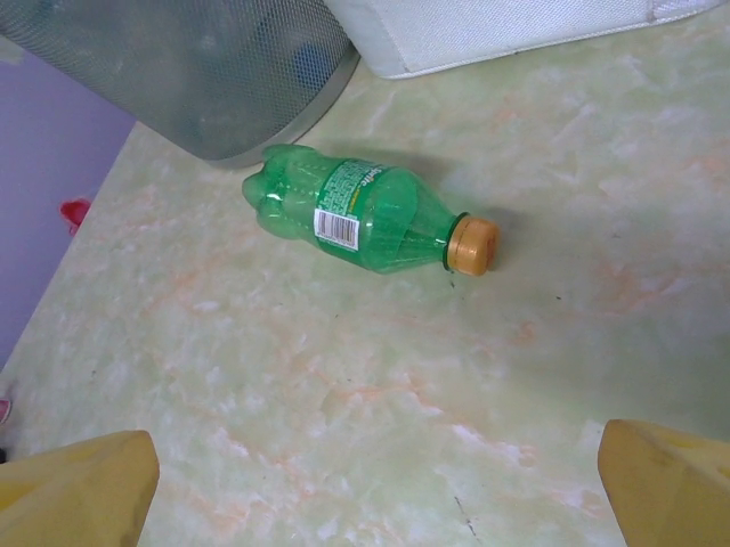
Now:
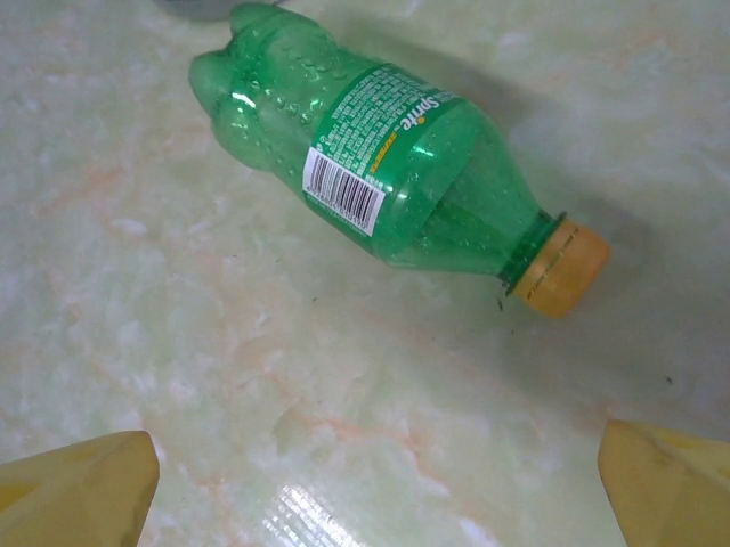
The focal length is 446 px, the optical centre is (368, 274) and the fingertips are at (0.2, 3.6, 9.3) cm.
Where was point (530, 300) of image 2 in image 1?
[458, 265]
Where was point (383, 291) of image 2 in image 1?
[379, 297]
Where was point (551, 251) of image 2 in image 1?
[458, 232]
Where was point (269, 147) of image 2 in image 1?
[292, 218]
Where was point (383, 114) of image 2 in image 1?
[351, 181]
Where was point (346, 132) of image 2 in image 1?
[333, 195]
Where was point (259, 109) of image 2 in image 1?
[284, 199]
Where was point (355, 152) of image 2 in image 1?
[339, 204]
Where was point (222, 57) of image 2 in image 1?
[260, 176]
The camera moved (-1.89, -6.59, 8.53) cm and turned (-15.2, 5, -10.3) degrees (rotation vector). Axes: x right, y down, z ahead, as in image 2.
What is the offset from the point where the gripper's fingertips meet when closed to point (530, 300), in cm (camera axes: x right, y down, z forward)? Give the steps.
In image 1: (458, 265)
Lens distortion: small
Without the rotation = (458, 265) rotated by (15.2, -5, 10.3) degrees = (432, 158)
Parallax in y = 158 - 300 = -142 px
Pixels from centre = 158 - 274 = -116 px
Depth = (focal length * move down - pixels from centre * move ahead) / parallax = (446 * (-6.59) - (-116) * 8.53) / (-142) = (-2939.14 - (-989.48)) / (-142) = -1949.66 / (-142) = 13.7 cm
Right of the camera = (x - centre x) * depth / focal length = (530 - 368) * 13.7 / 446 = 5.0 cm
Down from the camera = (y - centre y) * depth / focal length = (300 - 274) * 13.7 / 446 = 0.8 cm
From the fingertips = (right, down, depth) - fingertips = (5.0, 0.8, 13.7) - (0.2, 3.6, 9.3) = (4.8, -2.8, 4.4) cm
Would closing now pinch that exact spot? no
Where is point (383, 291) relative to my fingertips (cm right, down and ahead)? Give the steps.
In image 1: (379, 297)
Lens distortion: small
Without the rotation = (379, 297) rotated by (15.2, -5, 10.3) degrees = (346, 176)
Parallax in y = 176 - 291 = -115 px
Pixels from centre = 176 - 274 = -98 px
Depth = (focal length * move down - pixels from centre * move ahead) / parallax = (446 * (-6.59) - (-98) * 8.53) / (-115) = (-2939.14 - (-835.94)) / (-115) = -2103.2 / (-115) = 18.3 cm
Right of the camera = (x - centre x) * depth / focal length = (383 - 368) * 18.3 / 446 = 0.6 cm
Down from the camera = (y - centre y) * depth / focal length = (291 - 274) * 18.3 / 446 = 0.7 cm
From the fingertips = (right, down, depth) - fingertips = (0.6, 0.7, 18.3) - (0.2, 3.6, 9.3) = (0.4, -2.9, 9.0) cm
Would closing now pinch that exact spot? no
